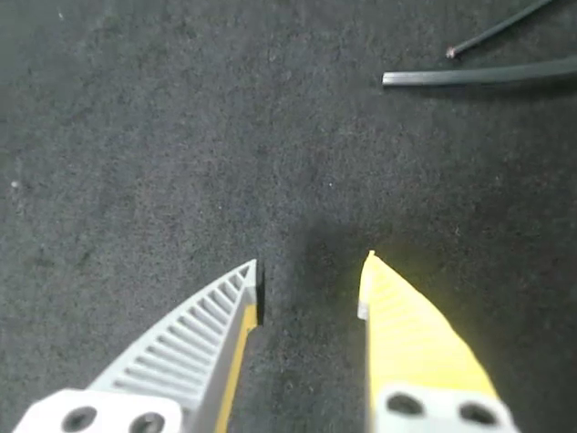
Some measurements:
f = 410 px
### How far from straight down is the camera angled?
Approx. 4°

